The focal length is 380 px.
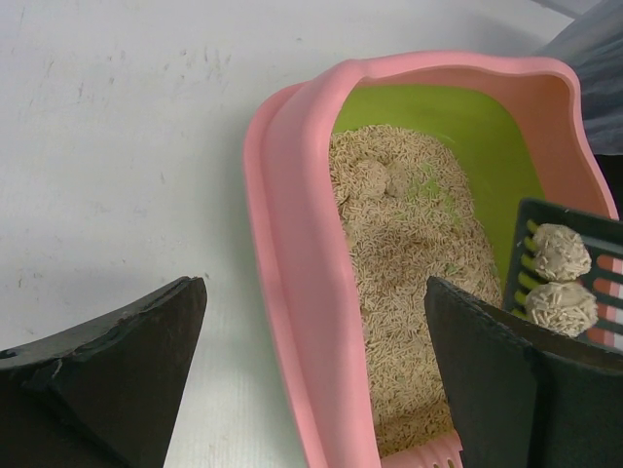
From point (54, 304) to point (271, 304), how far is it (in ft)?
0.554

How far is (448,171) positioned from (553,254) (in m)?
0.209

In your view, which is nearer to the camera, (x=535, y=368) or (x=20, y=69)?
(x=535, y=368)

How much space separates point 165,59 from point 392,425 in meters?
0.383

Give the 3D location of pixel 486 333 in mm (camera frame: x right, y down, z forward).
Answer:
(43, 24, 94)

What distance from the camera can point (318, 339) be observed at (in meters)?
0.221

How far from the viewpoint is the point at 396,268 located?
35.2cm

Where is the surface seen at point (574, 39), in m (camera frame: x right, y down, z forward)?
(0.246, -0.186, 0.353)

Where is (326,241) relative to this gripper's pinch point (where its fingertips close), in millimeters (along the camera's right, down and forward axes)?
(8, -16, 59)

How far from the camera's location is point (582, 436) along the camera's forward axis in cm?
6.2

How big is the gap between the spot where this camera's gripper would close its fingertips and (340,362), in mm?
81

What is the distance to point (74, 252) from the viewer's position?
0.291 m

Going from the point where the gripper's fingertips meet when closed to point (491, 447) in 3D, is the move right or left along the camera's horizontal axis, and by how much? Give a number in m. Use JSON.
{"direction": "right", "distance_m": 0.043}

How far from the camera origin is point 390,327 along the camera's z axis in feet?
1.085

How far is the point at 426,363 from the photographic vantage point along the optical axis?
13.75 inches

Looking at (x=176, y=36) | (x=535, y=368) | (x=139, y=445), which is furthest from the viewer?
(x=176, y=36)

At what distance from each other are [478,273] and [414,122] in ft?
0.550

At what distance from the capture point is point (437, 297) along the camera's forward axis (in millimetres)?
133

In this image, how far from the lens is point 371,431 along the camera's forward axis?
0.220 m

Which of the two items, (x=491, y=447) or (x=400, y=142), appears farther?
(x=400, y=142)

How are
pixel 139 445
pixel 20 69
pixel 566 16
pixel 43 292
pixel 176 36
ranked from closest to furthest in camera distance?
pixel 139 445 → pixel 43 292 → pixel 20 69 → pixel 176 36 → pixel 566 16

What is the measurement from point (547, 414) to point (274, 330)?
0.622 ft

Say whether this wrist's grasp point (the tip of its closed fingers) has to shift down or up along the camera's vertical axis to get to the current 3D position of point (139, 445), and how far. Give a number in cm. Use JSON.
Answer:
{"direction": "down", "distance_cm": 3.5}

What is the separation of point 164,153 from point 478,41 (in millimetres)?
409

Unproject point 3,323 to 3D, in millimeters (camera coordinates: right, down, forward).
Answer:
(-219, 61, 268)

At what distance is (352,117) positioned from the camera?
352mm

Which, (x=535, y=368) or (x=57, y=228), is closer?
(x=535, y=368)
